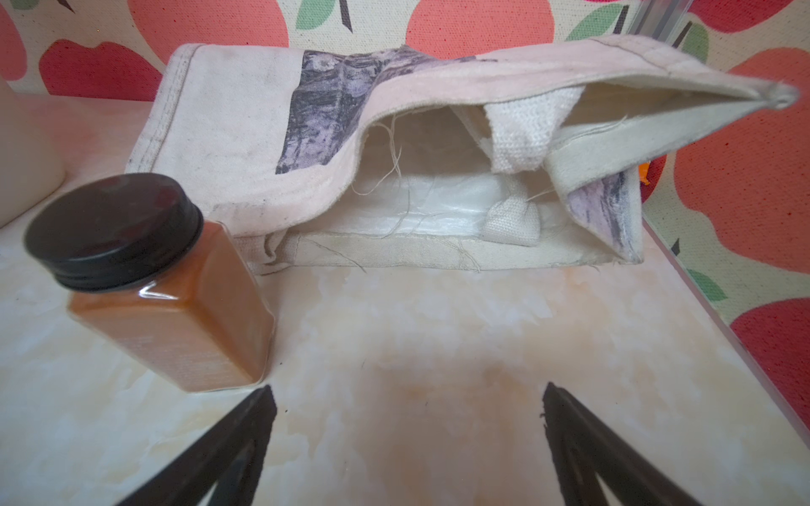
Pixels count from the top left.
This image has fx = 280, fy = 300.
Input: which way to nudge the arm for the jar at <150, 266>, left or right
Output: Left
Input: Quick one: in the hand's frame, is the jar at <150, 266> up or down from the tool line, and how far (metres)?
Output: 0.040 metres up
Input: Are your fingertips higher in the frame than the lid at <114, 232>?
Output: No
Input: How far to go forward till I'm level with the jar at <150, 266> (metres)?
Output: 0.017 metres
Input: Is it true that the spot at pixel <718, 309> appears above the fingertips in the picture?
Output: Yes
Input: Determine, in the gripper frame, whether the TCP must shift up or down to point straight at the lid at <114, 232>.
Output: Up
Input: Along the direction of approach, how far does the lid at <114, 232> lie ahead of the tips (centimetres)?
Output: 1.8 centimetres
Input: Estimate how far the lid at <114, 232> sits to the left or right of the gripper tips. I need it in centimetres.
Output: 9.3 centimetres to the left
